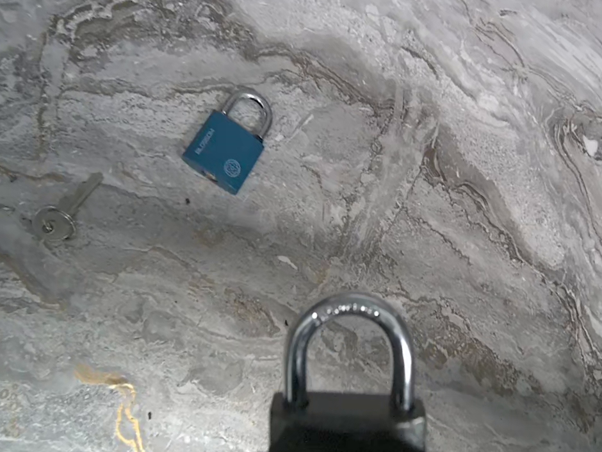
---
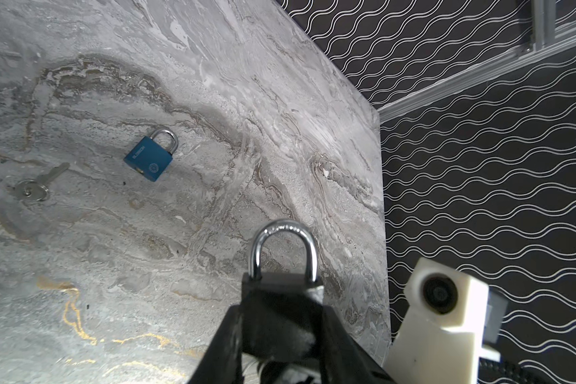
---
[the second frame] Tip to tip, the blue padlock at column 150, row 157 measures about 0.06 m.
